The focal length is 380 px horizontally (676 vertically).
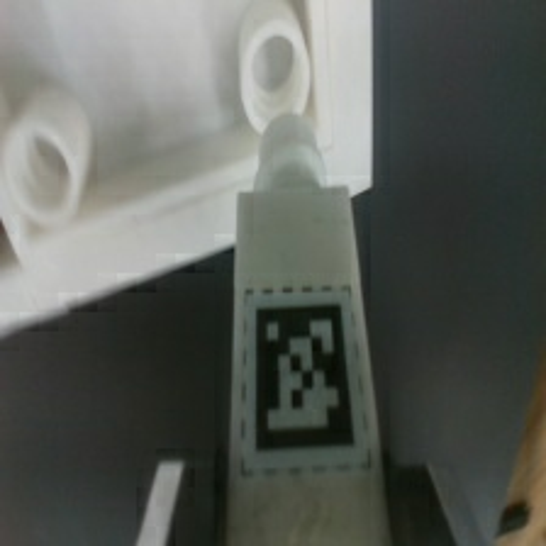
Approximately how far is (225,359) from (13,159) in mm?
147

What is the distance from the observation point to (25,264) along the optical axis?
7.72 inches

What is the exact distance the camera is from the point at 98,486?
1.011 ft

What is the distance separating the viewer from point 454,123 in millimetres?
235

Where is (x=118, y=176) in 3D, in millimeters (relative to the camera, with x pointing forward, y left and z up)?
(209, 86, 28)

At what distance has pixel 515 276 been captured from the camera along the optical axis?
0.944 ft

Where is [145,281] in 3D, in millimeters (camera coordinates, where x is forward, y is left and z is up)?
(245, 84, -5)

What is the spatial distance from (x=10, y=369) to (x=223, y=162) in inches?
6.81

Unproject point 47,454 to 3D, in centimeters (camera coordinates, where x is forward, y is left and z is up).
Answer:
(28.7, 17.1, -7.8)

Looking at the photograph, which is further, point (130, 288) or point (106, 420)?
point (106, 420)

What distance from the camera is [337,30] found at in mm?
177

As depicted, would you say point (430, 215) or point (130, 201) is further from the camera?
point (430, 215)

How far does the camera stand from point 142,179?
0.204 m

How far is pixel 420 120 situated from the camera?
23.2cm

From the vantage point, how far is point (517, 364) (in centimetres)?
32.4

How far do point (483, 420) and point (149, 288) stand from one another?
29.2 centimetres

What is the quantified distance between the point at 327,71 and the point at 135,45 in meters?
0.095

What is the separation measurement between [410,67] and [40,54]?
193 mm

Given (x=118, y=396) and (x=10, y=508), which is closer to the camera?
(x=118, y=396)

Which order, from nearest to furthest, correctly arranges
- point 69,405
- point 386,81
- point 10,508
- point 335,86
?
1. point 335,86
2. point 386,81
3. point 69,405
4. point 10,508

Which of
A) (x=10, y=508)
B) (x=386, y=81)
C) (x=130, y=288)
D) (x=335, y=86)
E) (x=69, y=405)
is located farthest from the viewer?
(x=10, y=508)

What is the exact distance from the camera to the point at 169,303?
0.254 metres

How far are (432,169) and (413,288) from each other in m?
0.055
